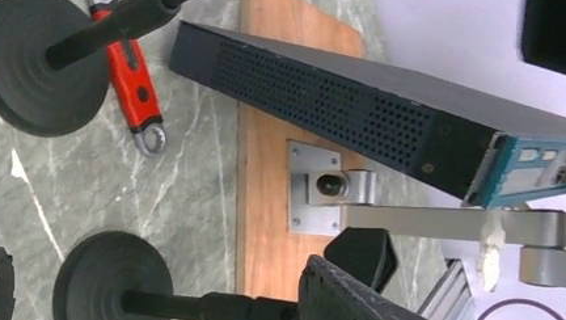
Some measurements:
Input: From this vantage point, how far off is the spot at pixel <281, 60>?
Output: 42 centimeters
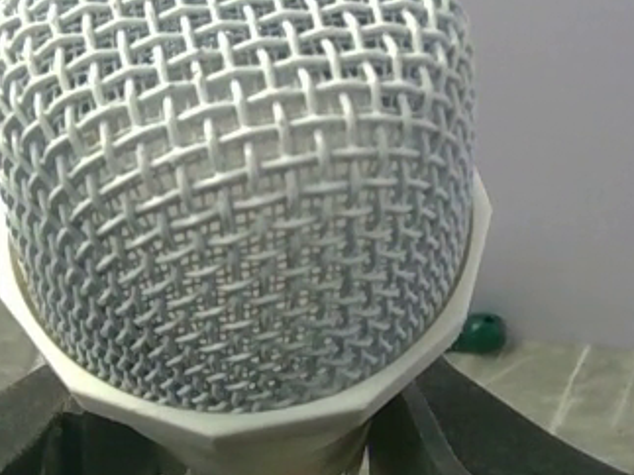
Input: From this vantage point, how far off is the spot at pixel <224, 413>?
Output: 8 centimeters
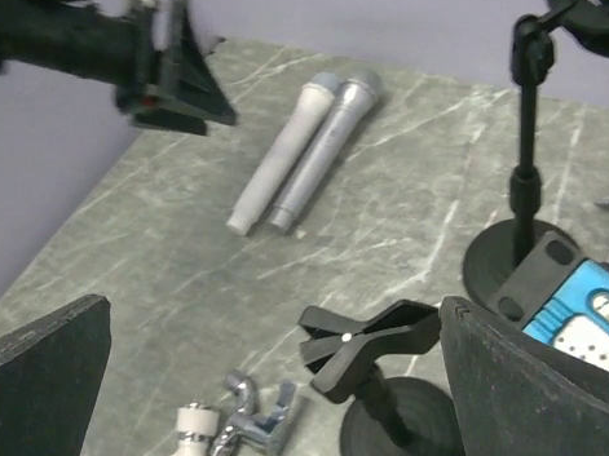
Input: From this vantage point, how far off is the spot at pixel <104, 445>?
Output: 56 centimeters
